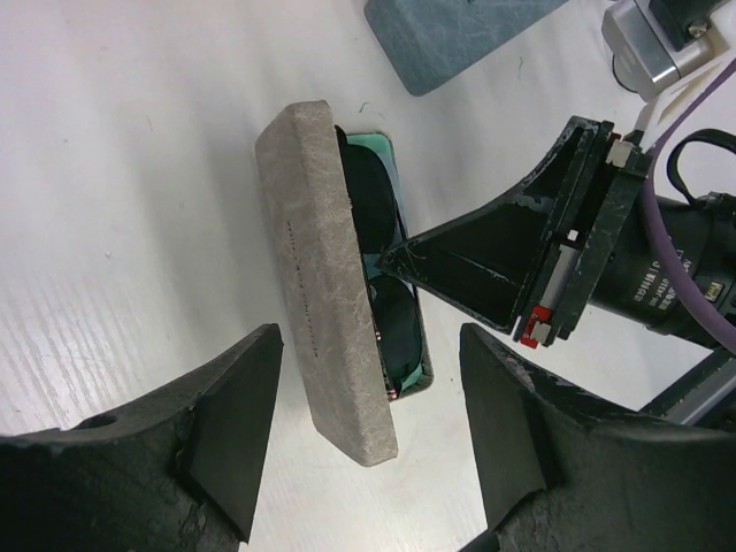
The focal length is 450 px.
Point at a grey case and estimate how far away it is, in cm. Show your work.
Location: (297, 154)
Opposite edges: (288, 107), (359, 462)
Apparent span = √((359 - 288)² + (462 - 107)²) = 362 px
True span ≈ 15.5 cm
Distance from the camera = focal length × true span / apparent span = 450 × 15.5 / 362 = 19.3 cm
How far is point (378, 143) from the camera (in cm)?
26.9
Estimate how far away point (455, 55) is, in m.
0.266
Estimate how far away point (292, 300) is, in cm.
23.0
